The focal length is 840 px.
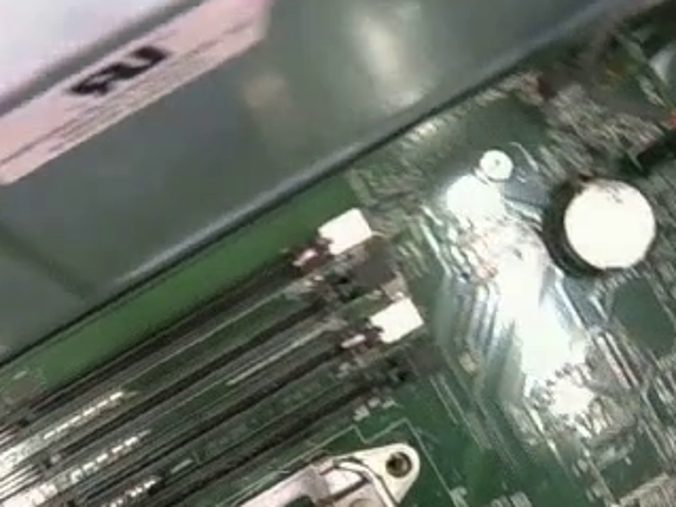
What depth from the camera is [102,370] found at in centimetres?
17.6

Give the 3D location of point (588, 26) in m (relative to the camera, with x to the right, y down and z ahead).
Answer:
(0.054, -0.049, 0.198)

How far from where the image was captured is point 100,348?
17.8 cm

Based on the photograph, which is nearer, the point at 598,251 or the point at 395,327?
the point at 395,327

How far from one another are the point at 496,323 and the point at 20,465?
11.0 cm

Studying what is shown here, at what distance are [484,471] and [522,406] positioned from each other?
1.7cm

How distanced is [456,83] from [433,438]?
0.253ft

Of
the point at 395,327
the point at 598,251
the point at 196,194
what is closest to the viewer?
the point at 196,194

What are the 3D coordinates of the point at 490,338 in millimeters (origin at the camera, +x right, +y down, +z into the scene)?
(34, 19, 193)

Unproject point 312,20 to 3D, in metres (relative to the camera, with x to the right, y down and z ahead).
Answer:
(-0.003, -0.024, 0.093)

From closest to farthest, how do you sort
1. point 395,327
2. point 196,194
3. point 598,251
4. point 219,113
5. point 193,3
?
point 193,3 < point 219,113 < point 196,194 < point 395,327 < point 598,251

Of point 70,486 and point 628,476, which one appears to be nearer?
point 70,486

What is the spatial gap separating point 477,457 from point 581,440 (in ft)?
0.079

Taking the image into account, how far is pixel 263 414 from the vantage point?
0.593ft

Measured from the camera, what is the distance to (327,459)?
178 mm

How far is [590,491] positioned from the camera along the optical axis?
0.192 m

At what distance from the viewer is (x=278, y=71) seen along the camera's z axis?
4.06 inches

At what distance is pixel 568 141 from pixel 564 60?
0.059 ft

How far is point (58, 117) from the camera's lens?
0.076 meters

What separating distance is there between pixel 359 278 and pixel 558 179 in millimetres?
56

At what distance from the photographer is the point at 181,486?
176 millimetres

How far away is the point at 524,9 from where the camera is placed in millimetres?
158

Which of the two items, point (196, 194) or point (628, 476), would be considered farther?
point (628, 476)
